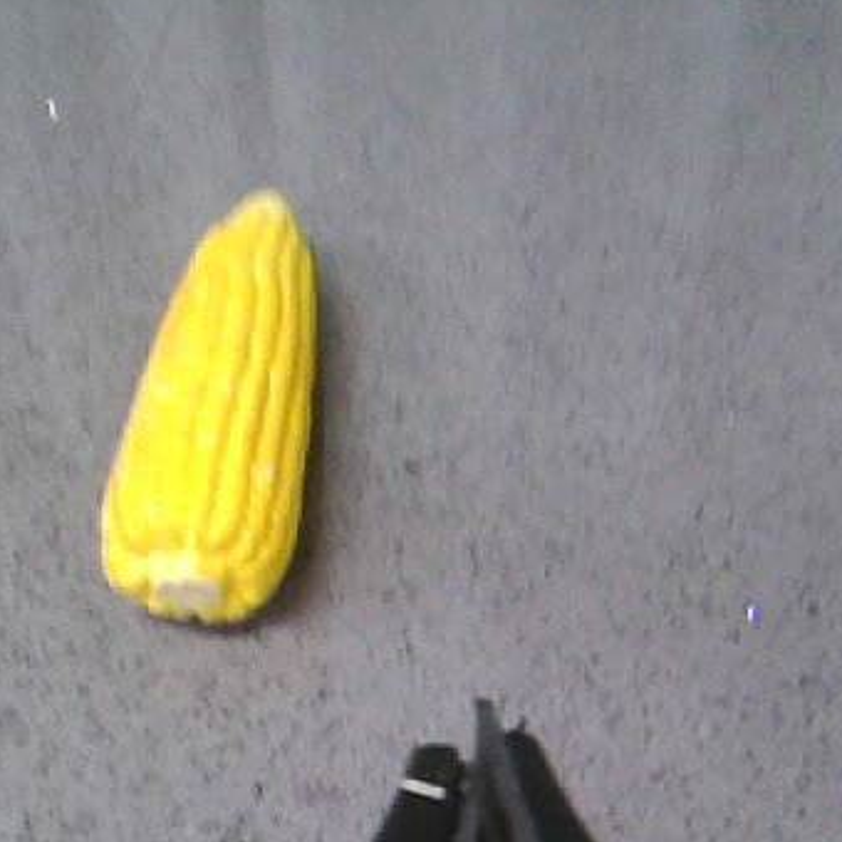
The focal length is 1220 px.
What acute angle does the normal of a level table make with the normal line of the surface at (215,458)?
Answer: 11 degrees.
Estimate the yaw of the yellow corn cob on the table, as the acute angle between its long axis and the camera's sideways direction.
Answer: 85 degrees.
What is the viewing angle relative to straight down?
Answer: 48 degrees.
